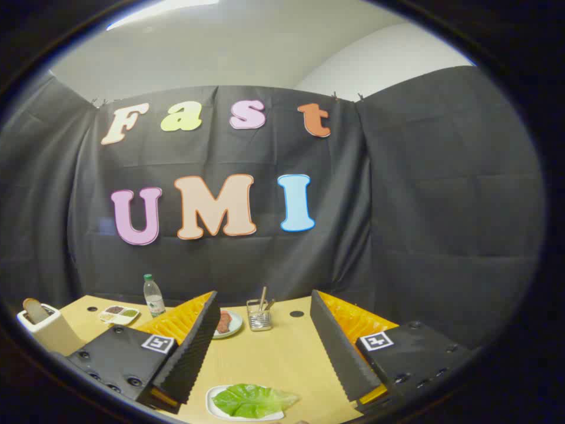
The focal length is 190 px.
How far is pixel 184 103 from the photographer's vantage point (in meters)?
0.837

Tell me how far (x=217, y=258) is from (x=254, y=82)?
2083 millimetres

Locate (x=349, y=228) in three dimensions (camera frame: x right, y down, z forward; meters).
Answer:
(0.365, 0.097, 0.997)

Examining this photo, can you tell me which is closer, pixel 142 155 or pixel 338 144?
pixel 142 155

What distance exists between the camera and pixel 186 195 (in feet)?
2.724

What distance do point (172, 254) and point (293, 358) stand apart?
0.748 metres

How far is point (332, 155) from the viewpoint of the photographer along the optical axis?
3.389 ft

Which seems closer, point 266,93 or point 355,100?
point 266,93

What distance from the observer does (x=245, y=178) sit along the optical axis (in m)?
0.909

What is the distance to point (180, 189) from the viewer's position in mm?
825

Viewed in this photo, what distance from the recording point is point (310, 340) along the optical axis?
18.59 inches

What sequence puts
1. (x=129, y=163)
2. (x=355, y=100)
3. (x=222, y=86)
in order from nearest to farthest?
(x=129, y=163) < (x=222, y=86) < (x=355, y=100)

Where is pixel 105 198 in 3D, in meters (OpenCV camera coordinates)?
(-0.946, -0.098, 0.707)

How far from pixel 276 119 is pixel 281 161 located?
0.974 feet

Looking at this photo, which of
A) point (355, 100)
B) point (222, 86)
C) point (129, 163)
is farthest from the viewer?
point (355, 100)

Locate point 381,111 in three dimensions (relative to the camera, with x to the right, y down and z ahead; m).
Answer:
(0.610, -0.703, 0.903)

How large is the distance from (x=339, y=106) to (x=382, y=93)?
32.9 centimetres

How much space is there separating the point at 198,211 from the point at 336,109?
1092 mm

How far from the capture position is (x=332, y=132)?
41.26 inches

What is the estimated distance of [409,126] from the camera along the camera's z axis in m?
0.758

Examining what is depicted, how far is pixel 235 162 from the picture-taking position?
0.900 m

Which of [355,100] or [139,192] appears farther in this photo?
[355,100]

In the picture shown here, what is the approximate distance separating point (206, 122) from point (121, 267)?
995mm
